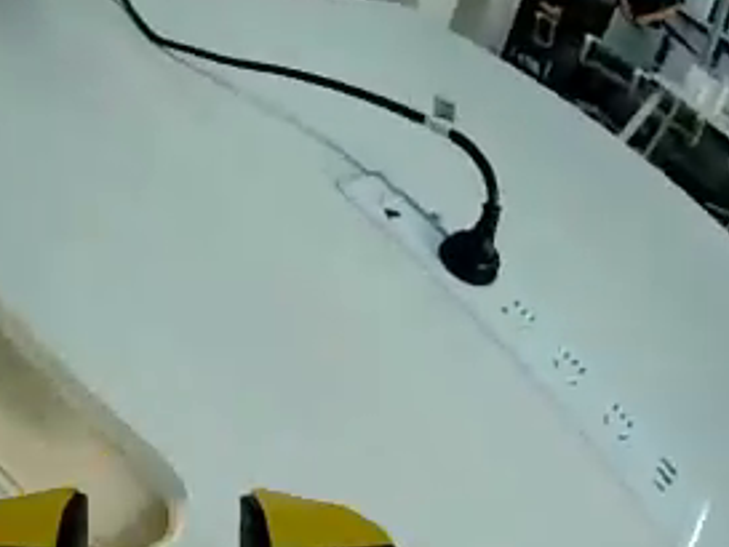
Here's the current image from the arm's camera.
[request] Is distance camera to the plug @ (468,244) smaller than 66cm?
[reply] yep
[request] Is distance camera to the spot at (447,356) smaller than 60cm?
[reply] yep
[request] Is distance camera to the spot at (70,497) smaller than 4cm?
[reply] nope
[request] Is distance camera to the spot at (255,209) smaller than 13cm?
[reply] nope
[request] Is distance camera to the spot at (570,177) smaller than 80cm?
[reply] yep
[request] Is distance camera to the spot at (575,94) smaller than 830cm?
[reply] yep
